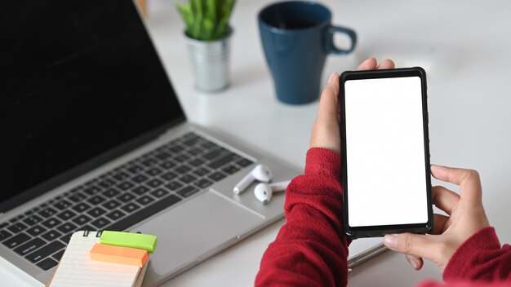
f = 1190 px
1. What is the distance between the black phone case @ (344, 176) and the wireless earbud @ (253, 176), measured point to point? Use centimetres.
19.5 centimetres.
2. Tell me the width of the smartphone @ (385, 152) in the real world. Use centimetres.
7.5 centimetres.
3. Give an estimate of the overall length of the black phone case @ (344, 176). Use centimetres.
14.4 centimetres.
4. Any idea how wide the metal plant pot @ (210, 63) is? Use centimetres.
6.0 centimetres.
5. wondering how long the smartphone @ (385, 152) is
Use centimetres.
14.4 centimetres.
6. Next: overall length of the wireless earbud @ (253, 176). Use centimetres.
4.3 centimetres.
